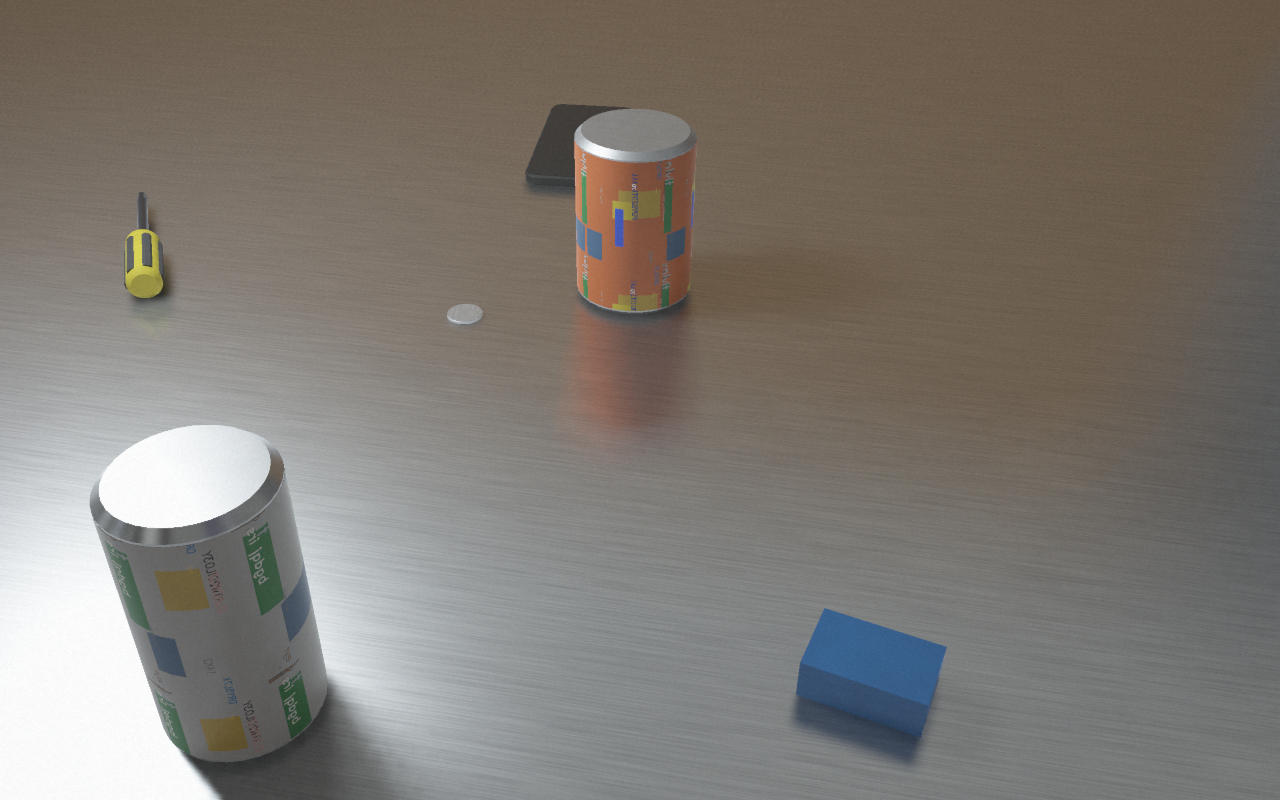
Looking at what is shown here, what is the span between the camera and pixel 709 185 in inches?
35.49

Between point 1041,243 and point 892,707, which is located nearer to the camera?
point 892,707

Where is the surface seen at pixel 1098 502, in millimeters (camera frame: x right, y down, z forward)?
(234, 52, 601)

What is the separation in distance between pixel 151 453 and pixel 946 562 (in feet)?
1.169

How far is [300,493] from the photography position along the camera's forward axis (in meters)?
0.598

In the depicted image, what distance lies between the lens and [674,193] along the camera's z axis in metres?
0.701

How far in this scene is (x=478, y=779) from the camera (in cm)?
45.9

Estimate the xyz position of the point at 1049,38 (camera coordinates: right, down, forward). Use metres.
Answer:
(0.416, -0.368, 1.196)

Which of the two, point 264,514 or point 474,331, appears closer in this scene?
point 264,514

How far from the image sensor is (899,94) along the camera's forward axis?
3.487 feet

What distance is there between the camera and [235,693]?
43.9 cm

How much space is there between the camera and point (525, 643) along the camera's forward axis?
517 mm

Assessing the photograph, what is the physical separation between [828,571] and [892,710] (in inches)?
3.64

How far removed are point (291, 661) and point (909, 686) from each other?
0.800 ft

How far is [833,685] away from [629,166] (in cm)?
33.2

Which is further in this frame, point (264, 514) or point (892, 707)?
point (892, 707)

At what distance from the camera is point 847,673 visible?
480mm
